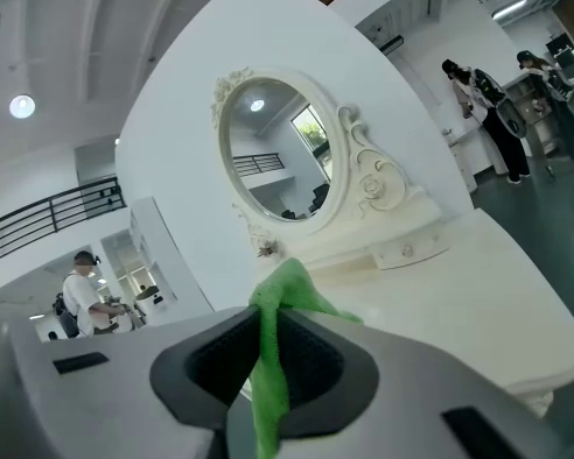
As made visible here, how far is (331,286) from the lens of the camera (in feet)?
1.632

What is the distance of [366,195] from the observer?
46.3 centimetres

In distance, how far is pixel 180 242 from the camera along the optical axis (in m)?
1.495

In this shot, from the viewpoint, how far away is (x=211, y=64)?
559 millimetres

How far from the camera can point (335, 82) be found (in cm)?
40.4

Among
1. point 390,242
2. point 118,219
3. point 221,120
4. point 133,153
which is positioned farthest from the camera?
point 118,219

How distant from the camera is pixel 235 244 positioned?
94.2 cm

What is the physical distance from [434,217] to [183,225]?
149.1cm

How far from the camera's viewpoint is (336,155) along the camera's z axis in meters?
0.471

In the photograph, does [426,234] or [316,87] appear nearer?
[426,234]

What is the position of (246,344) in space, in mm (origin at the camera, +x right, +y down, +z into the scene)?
(-21, 65, 88)

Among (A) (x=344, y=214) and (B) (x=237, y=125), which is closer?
(A) (x=344, y=214)

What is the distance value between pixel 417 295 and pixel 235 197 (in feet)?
2.376

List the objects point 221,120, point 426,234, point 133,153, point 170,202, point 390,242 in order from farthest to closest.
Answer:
1. point 133,153
2. point 170,202
3. point 221,120
4. point 390,242
5. point 426,234

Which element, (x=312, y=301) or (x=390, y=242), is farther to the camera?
(x=390, y=242)

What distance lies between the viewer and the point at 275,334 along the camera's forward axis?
0.336ft

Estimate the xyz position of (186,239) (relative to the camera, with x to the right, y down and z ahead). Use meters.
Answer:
(-0.856, 0.093, 1.361)

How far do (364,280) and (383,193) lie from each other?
9.22 inches

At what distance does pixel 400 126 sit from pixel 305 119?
0.290m

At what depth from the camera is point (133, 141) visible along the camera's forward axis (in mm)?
1475

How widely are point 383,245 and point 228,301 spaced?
4.230 feet

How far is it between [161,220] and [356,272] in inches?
73.74

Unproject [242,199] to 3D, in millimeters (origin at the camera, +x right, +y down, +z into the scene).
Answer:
(-196, -130, 746)
